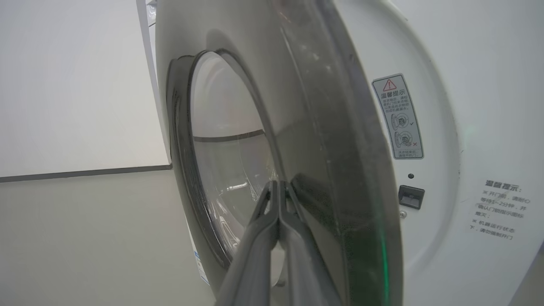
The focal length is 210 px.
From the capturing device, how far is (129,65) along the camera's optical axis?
136.3 centimetres

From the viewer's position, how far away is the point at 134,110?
4.654 ft

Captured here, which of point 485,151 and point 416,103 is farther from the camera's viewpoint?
point 416,103

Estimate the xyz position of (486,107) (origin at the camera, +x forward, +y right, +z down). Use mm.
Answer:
(134, 143, -30)

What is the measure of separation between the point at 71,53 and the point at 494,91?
1.95 meters

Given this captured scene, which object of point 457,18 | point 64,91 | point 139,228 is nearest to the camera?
point 457,18

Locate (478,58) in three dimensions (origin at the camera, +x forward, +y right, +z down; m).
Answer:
(0.130, 0.135, -0.062)

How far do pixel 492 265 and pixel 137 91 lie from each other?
167.3 centimetres

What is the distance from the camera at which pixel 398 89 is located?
0.17m

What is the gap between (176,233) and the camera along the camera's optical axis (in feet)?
2.78

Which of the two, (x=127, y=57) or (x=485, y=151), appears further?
(x=127, y=57)

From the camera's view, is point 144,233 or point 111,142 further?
point 111,142

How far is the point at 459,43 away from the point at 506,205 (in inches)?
4.60

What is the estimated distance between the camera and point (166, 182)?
51.85 inches

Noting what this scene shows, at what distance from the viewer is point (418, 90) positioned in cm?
16.2

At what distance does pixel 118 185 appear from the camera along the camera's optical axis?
1.30 m

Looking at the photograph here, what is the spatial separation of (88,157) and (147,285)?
1.16 m

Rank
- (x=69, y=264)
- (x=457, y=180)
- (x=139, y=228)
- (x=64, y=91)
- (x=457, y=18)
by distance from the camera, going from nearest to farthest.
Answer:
(x=457, y=18) < (x=457, y=180) < (x=69, y=264) < (x=139, y=228) < (x=64, y=91)

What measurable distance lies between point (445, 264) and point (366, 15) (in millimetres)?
220

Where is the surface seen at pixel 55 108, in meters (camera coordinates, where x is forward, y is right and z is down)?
(1.220, -1.328, -0.275)

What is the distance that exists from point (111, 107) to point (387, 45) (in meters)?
1.73

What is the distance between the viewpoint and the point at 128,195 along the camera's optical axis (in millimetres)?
1175

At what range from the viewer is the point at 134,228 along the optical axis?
0.89 m
